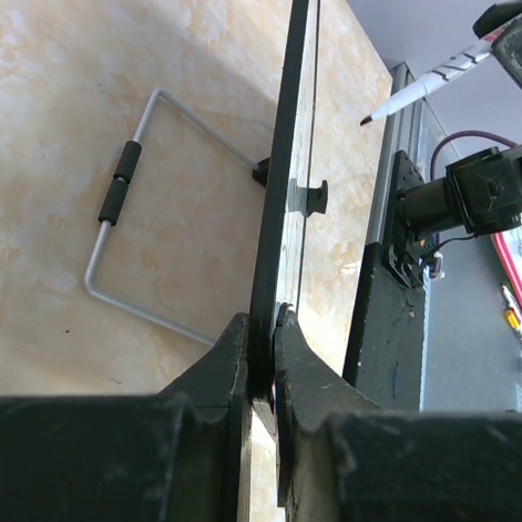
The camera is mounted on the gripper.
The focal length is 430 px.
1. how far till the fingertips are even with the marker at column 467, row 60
130 mm forward.
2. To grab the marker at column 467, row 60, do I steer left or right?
Going by the photo, right.
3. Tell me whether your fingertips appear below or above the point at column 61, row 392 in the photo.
The fingertips appear above the point at column 61, row 392 in the photo.
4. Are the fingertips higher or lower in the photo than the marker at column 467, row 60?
The fingertips are lower in the photo.
